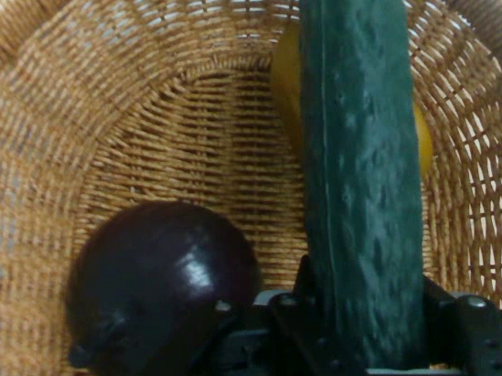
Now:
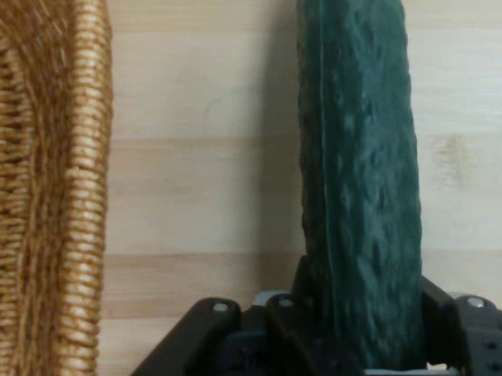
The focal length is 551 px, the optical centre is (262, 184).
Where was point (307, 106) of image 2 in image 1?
moved
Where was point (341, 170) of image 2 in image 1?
moved
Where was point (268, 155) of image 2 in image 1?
out of view
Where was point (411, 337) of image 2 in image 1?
moved
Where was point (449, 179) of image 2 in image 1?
out of view
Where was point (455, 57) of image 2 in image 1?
out of view
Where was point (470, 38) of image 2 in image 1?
out of view
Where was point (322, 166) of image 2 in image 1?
moved
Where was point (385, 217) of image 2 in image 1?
moved
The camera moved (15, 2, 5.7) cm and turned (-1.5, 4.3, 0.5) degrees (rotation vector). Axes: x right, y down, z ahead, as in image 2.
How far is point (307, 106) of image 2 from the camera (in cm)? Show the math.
Match in image 1: it moved, so can't triangulate
Estimated depth ≈ 16.0 cm
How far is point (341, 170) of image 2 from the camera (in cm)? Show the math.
Match in image 1: it moved, so can't triangulate
Estimated depth ≈ 14.7 cm
